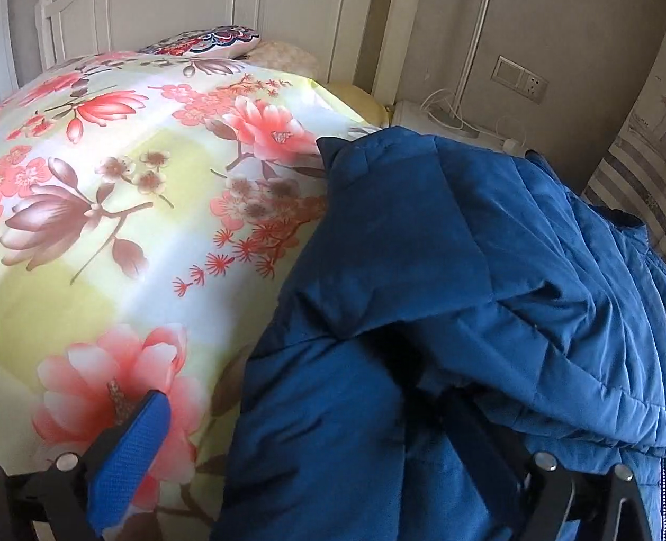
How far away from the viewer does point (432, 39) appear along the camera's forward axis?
2.476ft

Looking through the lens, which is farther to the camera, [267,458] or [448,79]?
[448,79]

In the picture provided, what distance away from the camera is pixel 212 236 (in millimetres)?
158

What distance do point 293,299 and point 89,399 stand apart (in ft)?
0.288

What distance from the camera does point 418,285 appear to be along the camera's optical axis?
0.094m

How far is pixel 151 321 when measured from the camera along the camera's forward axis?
0.396 feet

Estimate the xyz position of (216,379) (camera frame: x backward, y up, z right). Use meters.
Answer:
(-0.114, -0.041, -0.044)

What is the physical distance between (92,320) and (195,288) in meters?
0.050

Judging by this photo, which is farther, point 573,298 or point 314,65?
point 314,65

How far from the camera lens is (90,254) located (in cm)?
12.5

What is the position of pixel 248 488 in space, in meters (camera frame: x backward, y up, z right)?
(-0.071, -0.058, -0.022)

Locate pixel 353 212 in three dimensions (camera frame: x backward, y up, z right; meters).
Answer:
(-0.126, 0.023, 0.008)

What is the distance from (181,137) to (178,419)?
0.178m

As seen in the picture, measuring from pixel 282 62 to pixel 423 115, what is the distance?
1.346 feet

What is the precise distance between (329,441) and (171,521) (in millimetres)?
63

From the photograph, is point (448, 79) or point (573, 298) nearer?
point (573, 298)

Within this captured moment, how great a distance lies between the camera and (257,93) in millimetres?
259

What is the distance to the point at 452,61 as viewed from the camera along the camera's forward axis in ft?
2.582

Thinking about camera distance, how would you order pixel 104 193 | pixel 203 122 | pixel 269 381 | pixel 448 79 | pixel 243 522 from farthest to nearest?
pixel 448 79
pixel 203 122
pixel 104 193
pixel 269 381
pixel 243 522

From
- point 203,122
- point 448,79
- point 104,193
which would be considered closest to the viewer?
point 104,193

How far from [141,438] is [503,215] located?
0.143m

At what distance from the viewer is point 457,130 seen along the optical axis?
0.802 m

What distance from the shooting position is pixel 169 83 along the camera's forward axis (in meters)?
0.216
